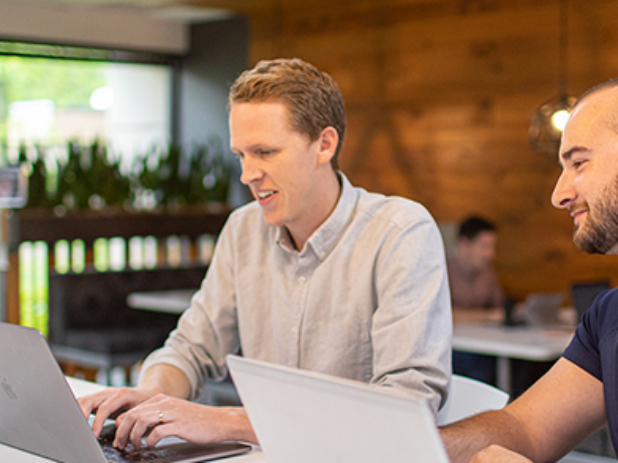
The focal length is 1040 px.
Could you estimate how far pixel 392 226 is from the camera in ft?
6.67

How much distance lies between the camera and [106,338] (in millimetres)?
5300

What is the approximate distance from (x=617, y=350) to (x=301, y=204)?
74 cm

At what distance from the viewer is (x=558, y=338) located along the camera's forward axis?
387 cm

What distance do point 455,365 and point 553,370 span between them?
257 centimetres

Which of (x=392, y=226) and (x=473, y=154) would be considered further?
(x=473, y=154)

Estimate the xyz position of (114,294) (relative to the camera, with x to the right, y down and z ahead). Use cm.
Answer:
(-106, 34, 571)

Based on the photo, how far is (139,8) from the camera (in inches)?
276

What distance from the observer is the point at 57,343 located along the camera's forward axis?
18.4ft

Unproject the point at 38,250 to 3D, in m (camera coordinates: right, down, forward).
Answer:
(-1.92, 0.13, 7.42)

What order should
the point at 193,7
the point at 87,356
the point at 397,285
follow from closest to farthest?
the point at 397,285 < the point at 87,356 < the point at 193,7

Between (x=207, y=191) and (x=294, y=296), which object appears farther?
(x=207, y=191)

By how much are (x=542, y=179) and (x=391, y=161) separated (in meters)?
1.16

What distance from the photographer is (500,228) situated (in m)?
5.88

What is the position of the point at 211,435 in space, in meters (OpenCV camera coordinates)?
(-0.16, 0.33, 1.69)

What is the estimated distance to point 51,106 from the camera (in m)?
7.13

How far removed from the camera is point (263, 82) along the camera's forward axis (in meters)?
2.04

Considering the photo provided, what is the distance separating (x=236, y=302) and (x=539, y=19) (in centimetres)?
387

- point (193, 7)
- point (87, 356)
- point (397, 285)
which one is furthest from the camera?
point (193, 7)

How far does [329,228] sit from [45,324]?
15.2ft

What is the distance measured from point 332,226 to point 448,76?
167 inches

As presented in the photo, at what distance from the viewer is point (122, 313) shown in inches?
226

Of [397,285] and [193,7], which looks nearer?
[397,285]
